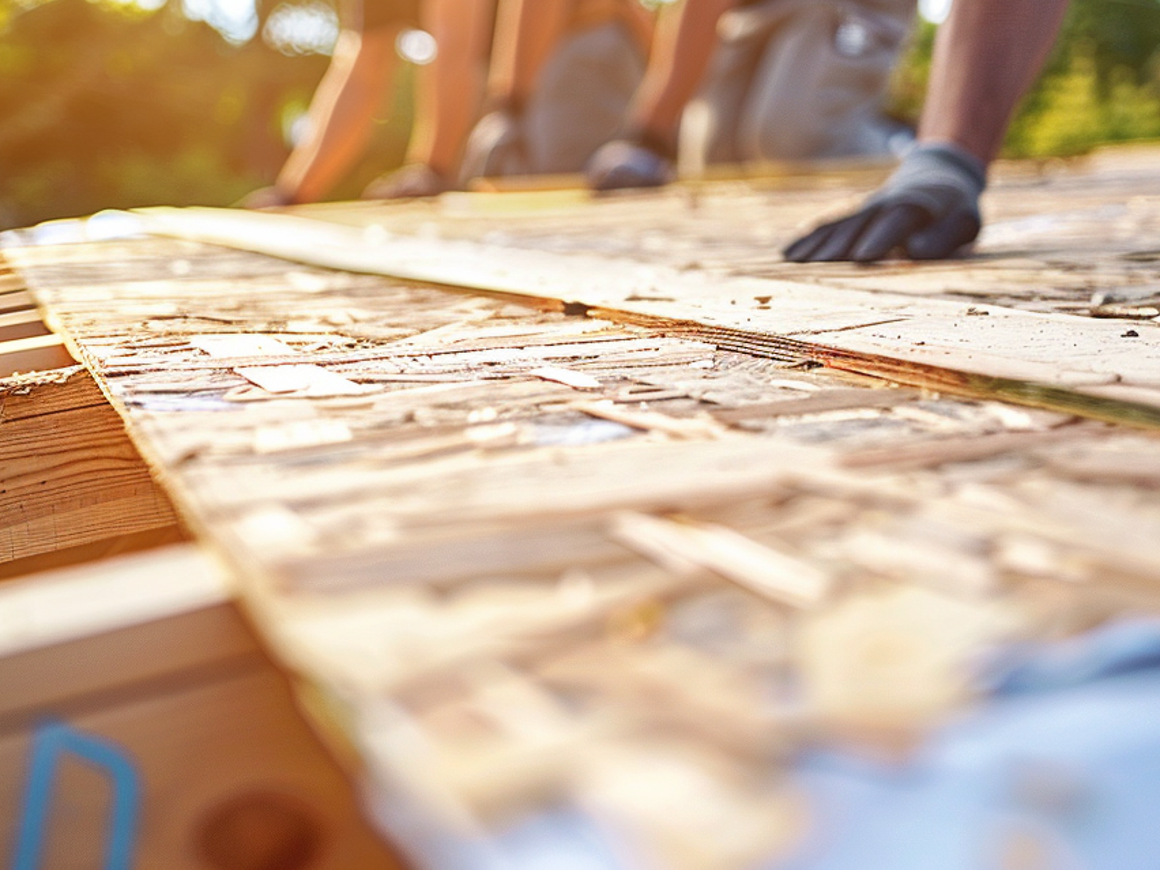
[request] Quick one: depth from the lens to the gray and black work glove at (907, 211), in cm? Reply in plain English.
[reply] Measured from the camera, the gray and black work glove at (907, 211) is 108.4 cm away.
